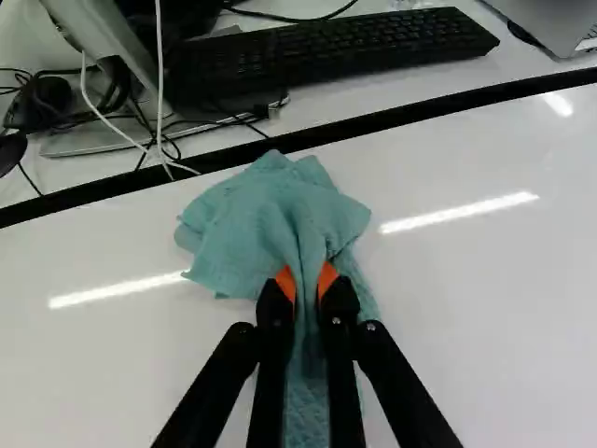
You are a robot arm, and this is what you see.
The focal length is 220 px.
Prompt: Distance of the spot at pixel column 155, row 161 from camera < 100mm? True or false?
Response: false

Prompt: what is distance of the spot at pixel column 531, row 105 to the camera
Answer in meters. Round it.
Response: 0.28m

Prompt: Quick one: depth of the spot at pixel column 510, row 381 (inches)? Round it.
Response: 7in

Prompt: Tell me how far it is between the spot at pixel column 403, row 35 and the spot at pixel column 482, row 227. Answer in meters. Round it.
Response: 0.27m

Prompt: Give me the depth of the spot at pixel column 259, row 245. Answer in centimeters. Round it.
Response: 19cm

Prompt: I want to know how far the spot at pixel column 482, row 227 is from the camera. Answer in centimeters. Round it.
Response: 22cm

